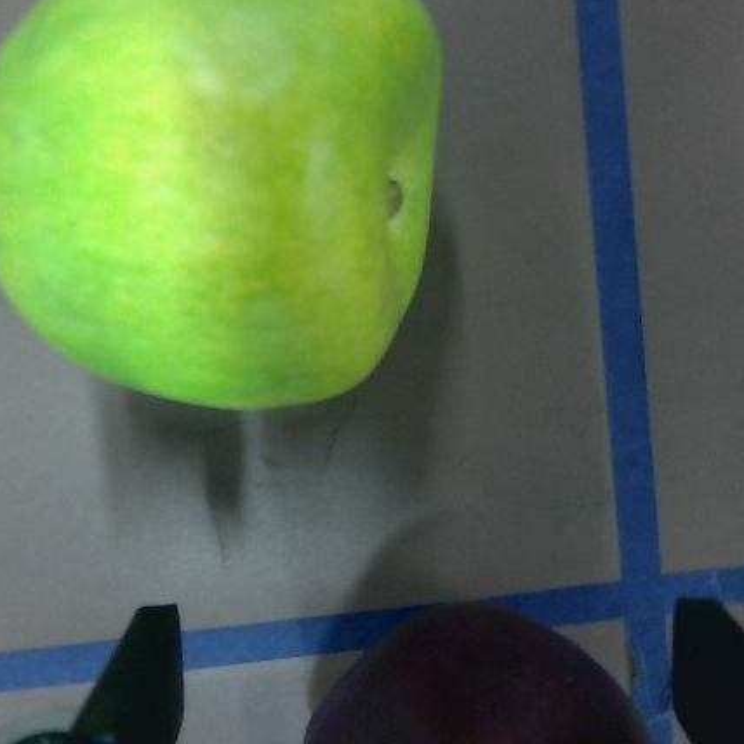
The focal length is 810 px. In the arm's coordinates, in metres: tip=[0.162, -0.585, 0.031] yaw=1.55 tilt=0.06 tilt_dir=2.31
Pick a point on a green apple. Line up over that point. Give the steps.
Green apple: at (209, 110)
Where the gripper would land: (421, 619)
Error right in the picture ≈ -0.031 m
Error up in the picture ≈ 0.090 m
Picture right, in the arm's axes = (cos(yaw), sin(yaw)) = (cos(1.55), sin(1.55)) = (0.021, 1.000)
Picture up, in the arm's axes = (-sin(yaw), cos(yaw)) = (-1.000, 0.021)
Move = error right · picture right + error up · picture up = -0.031 · (0.021, 1.000) + 0.090 · (-1.000, 0.021) = (-0.091, -0.029) m
New position = tip + move = (0.162, -0.585) + (-0.091, -0.029) = (0.071, -0.614) m
Length of the move = √((-0.091)² + (-0.029)²) = 0.096 m
Lined up already (within 0.02 m)? 0.096 ≥ 0.02, so no
